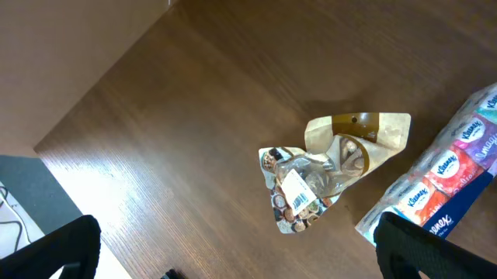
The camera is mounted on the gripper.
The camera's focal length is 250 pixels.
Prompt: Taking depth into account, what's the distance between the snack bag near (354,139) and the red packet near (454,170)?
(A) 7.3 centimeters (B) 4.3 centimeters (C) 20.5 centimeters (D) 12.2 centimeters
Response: (D) 12.2 centimeters

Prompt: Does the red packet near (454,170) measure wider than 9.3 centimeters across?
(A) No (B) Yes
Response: (A) No

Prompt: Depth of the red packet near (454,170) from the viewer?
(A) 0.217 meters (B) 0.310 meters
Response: (B) 0.310 meters

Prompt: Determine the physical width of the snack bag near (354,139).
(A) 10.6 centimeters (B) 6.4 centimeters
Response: (A) 10.6 centimeters

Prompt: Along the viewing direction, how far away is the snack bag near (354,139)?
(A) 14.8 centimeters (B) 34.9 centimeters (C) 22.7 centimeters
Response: (B) 34.9 centimeters

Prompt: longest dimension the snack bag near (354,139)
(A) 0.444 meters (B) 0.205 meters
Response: (B) 0.205 meters

